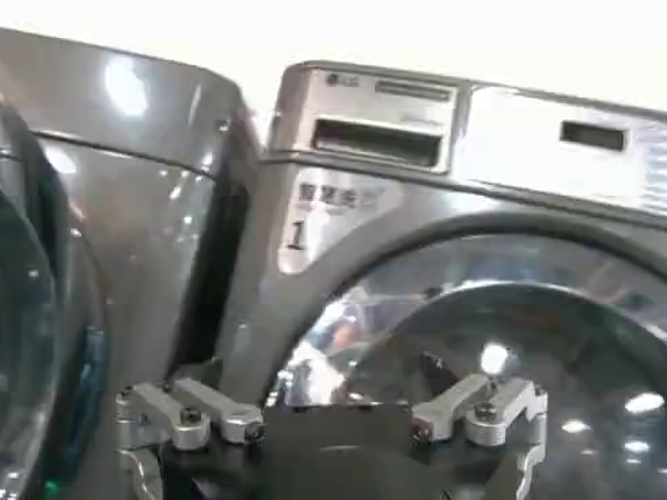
How far into the scene is the surface at 419,302, counting from the camera? Depth: 19.7 in.
how far is it the surface at 419,302 to the surface at 127,208 About 14.3 in, straight-line.
In this picture, how far from the camera is the surface at 406,99? Roughly 21.0 in from the viewpoint.
camera to the surface at 499,330 distance pls Close to 20.8 in.
Distance of the surface at 35,121 from the lens? Depth: 21.4 in.
What's the distance to the surface at 606,208 from the camera position? Around 19.5 in.
Judging from the image, how far is the surface at 529,88 from the surface at 35,121? 23.5 in or so.
Please tell me the depth of the surface at 529,88 as seen from the camera. It's roughly 20.6 in from the lens.
